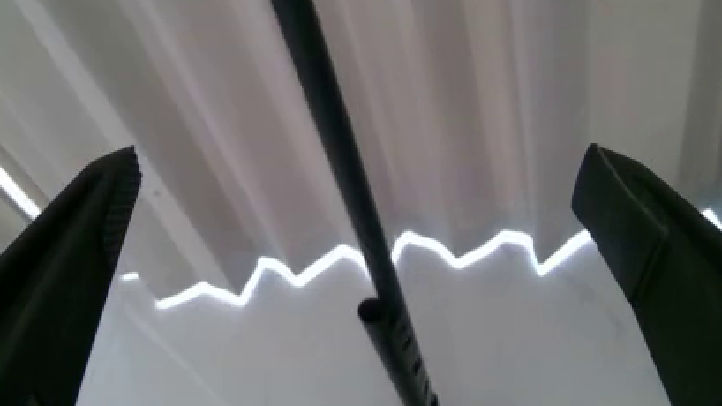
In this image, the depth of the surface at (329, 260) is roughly one hundred forty-one centimetres.
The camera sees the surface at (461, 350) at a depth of one hundred twenty-four centimetres.
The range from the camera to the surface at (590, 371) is one hundred sixteen centimetres.
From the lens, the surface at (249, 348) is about one hundred thirty-two centimetres away.
